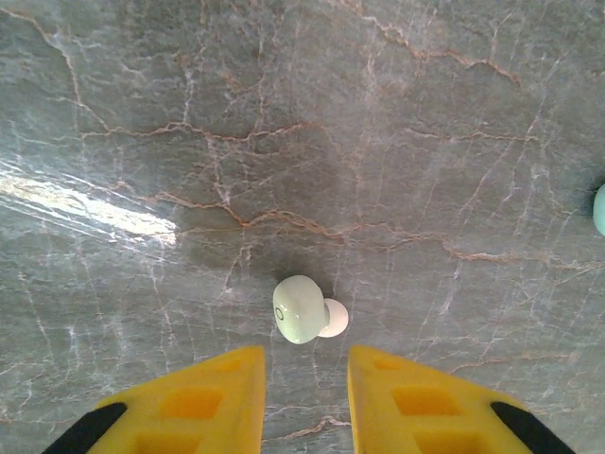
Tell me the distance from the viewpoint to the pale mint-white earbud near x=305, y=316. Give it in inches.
4.2 inches
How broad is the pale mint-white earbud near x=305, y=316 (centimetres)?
2.0 centimetres
